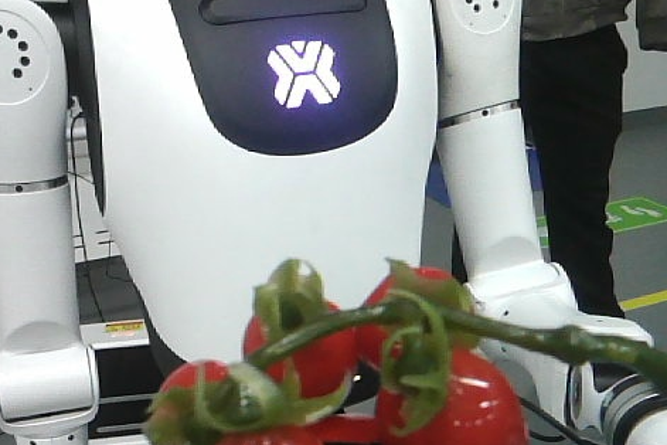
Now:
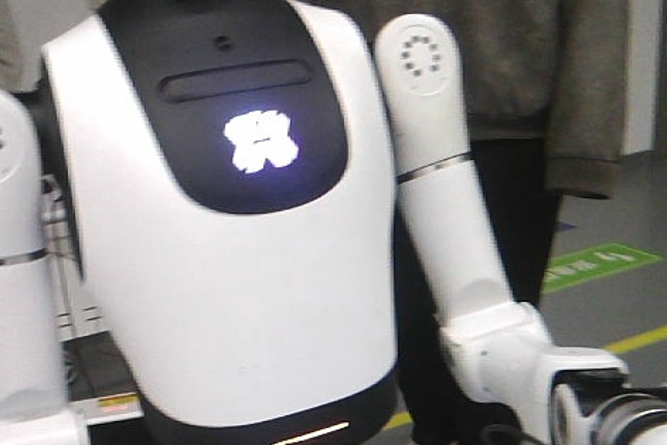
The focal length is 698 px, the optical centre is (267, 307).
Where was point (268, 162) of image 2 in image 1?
[308, 98]
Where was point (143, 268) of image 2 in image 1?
[168, 204]
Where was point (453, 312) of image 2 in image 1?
[481, 267]
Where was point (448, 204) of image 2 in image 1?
[492, 155]
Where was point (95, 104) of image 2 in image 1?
[126, 20]
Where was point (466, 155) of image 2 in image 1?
[515, 102]
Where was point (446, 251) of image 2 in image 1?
[485, 205]
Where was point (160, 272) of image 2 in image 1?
[185, 210]
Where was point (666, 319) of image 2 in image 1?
out of view
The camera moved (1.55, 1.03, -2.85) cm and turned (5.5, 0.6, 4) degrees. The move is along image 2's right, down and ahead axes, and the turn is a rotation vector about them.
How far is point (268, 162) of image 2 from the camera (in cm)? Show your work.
Same point in image 1: (308, 98)
Lens distortion: small
Without the rotation = (308, 98) rotated by (-5.5, -0.6, -4) degrees = (288, 167)
Parallax in x = 288 - 268 = 20 px
Pixels from centre = 288 - 267 = 21 px
Depth = (focal length · move right - pixels from centre · move ahead) / parallax = (698 · 1.55 - 21 · (-2.85)) / 20 = (1081.9 - (-59.85)) / 20 = 1141.75 / 20 = 57.1 cm
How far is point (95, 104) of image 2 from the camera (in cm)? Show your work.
Same point in image 1: (126, 20)
Lens distortion: small
Without the rotation = (126, 20) rotated by (-5.5, -0.6, -4) degrees = (106, 105)
Parallax in x = 106 - 95 = 11 px
Pixels from centre = 106 - 267 = -161 px
Depth = (focal length · move right - pixels from centre · move ahead) / parallax = (698 · 1.55 - (-161) · (-2.85)) / 11 = (1081.9 - 458.85) / 11 = 623.05 / 11 = 56.6 cm
